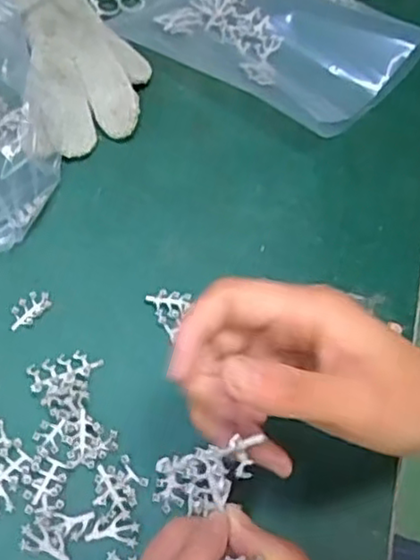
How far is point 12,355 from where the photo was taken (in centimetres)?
37.2

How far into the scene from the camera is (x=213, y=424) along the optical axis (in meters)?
0.263

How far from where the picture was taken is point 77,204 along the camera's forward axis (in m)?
0.435

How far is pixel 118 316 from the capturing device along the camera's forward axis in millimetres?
390

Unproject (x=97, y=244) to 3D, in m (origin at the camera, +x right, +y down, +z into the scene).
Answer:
(-0.070, -0.022, 0.417)

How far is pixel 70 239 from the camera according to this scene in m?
0.419

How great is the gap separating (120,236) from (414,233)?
0.606 ft

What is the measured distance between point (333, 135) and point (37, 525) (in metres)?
0.318

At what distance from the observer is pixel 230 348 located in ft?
0.889

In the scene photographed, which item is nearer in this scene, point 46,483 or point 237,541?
point 237,541

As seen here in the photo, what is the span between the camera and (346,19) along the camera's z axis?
52.2 cm

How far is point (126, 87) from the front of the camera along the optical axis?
1.545 feet

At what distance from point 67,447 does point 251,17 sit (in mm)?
369

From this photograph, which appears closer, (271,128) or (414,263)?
(414,263)

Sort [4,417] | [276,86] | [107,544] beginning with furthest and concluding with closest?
[276,86], [4,417], [107,544]

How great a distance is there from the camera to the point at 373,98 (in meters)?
0.492

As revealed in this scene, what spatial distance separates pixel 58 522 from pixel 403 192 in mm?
300

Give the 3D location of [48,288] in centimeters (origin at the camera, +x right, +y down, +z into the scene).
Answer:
(-9.7, 0.5, 40.0)

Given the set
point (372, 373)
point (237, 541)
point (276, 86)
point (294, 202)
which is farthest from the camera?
point (276, 86)

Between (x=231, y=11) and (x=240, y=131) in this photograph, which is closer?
(x=240, y=131)

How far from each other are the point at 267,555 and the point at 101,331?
7.81 inches

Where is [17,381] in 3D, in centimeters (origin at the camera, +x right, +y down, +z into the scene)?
(-10.6, 5.6, 36.1)

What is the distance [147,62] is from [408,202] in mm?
210
